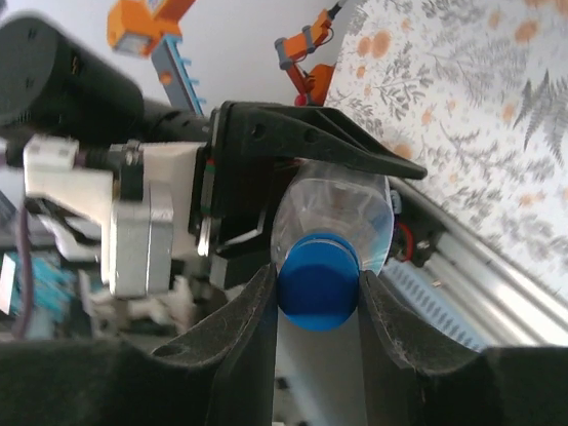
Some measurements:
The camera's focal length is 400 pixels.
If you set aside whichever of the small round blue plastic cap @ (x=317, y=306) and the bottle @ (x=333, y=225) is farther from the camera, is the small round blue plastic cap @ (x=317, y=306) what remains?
yes
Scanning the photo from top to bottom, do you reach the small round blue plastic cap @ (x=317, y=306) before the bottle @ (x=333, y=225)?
no
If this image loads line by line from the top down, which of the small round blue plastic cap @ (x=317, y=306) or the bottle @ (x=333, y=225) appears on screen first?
the bottle
